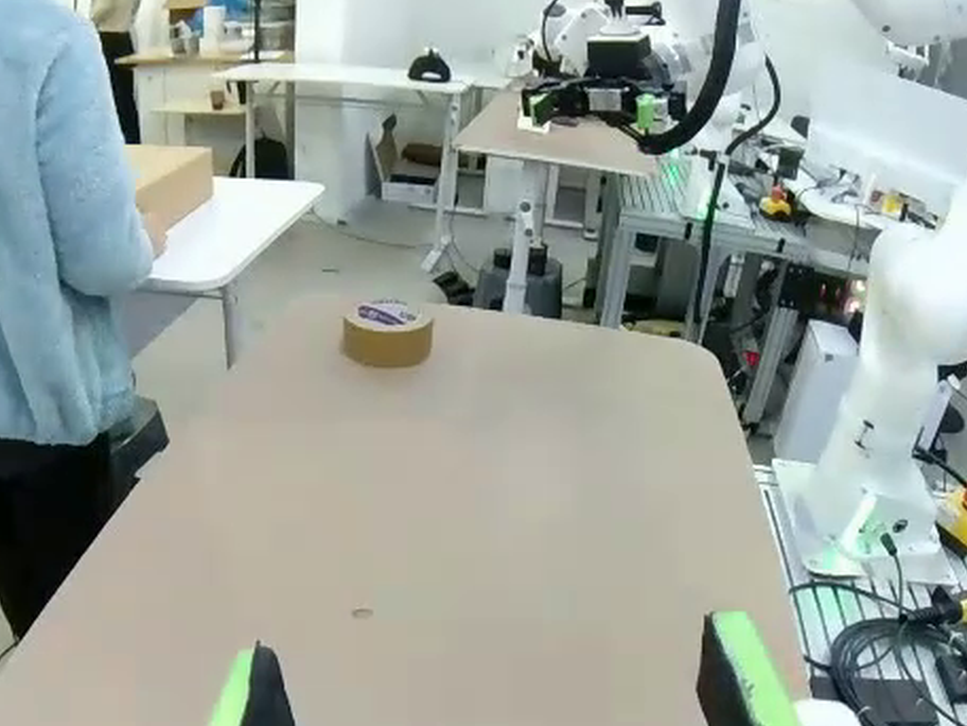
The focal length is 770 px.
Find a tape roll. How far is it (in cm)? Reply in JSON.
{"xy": [389, 332], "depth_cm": 86.1}
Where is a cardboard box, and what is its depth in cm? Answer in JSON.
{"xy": [168, 181], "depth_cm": 124.5}
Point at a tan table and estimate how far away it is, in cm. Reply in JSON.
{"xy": [463, 546], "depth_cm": 64.6}
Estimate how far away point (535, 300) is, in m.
2.567
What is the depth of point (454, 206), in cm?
421.2
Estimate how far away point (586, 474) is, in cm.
74.6
